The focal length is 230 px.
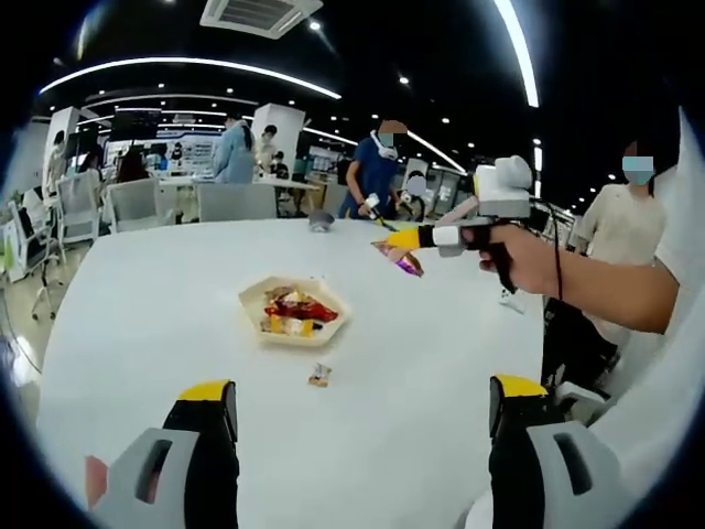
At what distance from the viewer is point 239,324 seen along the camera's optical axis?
37.2cm

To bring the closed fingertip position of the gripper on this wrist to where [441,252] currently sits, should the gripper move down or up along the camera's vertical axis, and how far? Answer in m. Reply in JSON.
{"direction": "up", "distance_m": 0.074}

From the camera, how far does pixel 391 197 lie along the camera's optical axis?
5.500 feet

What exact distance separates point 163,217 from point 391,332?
177.6 cm

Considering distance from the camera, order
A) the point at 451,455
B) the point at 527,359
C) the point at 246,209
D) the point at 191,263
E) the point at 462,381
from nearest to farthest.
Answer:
1. the point at 451,455
2. the point at 462,381
3. the point at 527,359
4. the point at 191,263
5. the point at 246,209

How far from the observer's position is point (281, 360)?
0.326 m

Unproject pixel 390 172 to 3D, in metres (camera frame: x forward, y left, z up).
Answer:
(1.525, -0.225, 0.702)

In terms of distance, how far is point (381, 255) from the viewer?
906mm

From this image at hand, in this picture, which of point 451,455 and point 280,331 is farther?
point 280,331

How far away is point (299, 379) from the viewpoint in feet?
0.996

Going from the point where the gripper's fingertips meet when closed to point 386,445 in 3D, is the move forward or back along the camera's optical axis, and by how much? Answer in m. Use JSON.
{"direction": "forward", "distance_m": 0.106}

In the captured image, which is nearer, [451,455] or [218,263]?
[451,455]

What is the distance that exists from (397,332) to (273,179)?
11.694 ft

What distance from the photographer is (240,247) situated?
67.2 cm

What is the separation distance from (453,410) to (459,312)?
1.160ft

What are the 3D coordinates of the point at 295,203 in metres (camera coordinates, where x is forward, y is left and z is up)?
(4.329, 1.226, 1.358)

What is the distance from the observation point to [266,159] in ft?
11.145

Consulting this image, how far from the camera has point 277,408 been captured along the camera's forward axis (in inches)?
9.81

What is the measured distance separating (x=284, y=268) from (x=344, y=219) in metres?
0.814

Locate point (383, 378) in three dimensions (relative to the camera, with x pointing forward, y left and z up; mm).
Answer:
(342, -40, -168)

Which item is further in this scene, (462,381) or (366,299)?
(366,299)

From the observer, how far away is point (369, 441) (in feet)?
0.768

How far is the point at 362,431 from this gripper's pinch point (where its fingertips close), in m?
0.193

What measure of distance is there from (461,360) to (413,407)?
172 mm

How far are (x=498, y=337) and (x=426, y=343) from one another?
0.783 feet

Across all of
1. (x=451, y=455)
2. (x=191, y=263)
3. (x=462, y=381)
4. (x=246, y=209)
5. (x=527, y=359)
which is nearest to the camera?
(x=451, y=455)

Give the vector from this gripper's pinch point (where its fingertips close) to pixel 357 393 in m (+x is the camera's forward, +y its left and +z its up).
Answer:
(0.179, -0.001, -0.123)
